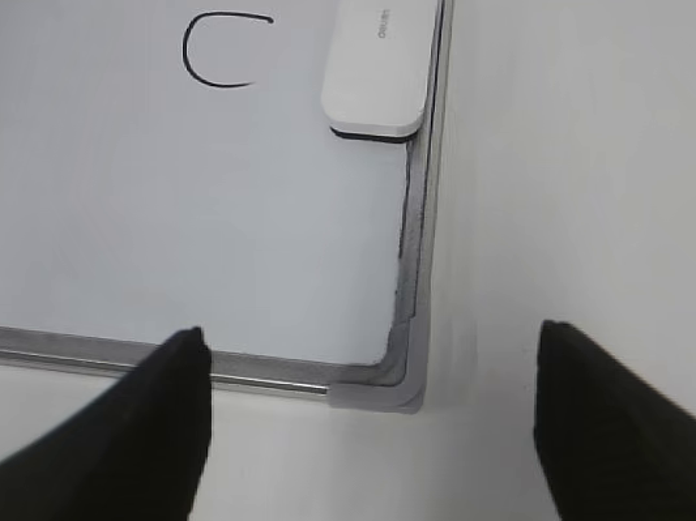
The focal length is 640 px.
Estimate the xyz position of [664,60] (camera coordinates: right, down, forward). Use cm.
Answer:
(20.4, -12.9, 40.3)

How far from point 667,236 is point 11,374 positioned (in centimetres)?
36.0

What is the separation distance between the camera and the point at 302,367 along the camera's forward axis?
32.6 centimetres

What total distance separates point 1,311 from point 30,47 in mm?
185

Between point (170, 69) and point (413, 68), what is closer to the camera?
point (413, 68)

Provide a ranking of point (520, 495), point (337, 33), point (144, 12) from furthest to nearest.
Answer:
point (144, 12) > point (337, 33) > point (520, 495)

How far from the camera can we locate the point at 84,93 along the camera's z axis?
410 mm

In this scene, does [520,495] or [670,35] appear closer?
[520,495]

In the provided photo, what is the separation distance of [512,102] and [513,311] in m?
0.139

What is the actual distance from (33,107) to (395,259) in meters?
0.248

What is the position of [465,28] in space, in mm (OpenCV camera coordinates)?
(79, -157, 424)

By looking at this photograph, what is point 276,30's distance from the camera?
42.1 cm

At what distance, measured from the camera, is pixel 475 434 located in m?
0.318

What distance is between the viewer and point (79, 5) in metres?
0.441

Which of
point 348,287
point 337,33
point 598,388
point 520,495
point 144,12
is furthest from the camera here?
point 144,12

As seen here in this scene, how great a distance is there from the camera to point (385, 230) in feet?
1.164

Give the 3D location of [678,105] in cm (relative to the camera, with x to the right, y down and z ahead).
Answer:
(20.5, -9.7, 38.8)

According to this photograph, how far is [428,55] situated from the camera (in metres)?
0.364

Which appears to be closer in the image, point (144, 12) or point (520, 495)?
point (520, 495)

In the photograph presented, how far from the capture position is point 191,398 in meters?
0.109

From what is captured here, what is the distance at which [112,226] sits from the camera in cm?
37.0

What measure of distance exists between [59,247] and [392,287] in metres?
0.187

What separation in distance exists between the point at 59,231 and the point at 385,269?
0.185 metres
